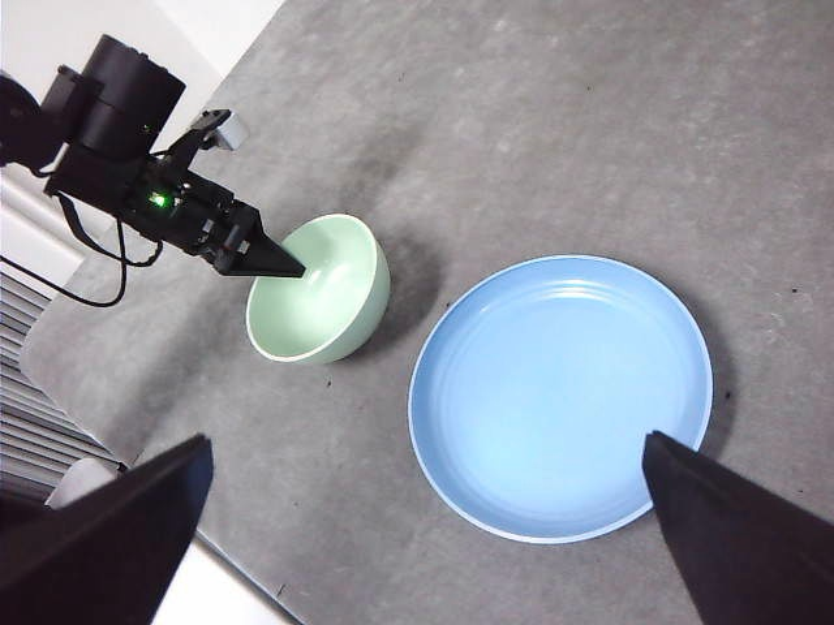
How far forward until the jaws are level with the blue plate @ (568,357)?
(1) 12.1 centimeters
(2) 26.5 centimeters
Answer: (2)
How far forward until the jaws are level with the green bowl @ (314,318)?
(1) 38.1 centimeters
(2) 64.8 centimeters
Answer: (1)
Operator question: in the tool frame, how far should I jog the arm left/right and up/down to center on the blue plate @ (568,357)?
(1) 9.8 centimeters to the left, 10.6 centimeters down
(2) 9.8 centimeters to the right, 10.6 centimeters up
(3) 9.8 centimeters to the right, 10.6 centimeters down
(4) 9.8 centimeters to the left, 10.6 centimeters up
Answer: (3)
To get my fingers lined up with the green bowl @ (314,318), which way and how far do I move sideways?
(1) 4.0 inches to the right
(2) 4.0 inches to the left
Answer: (2)
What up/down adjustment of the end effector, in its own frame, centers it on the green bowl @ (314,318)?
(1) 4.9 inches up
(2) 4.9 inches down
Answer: (2)
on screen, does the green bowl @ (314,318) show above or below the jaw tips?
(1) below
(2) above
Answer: (2)
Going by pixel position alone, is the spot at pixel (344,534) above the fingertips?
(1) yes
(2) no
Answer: (2)
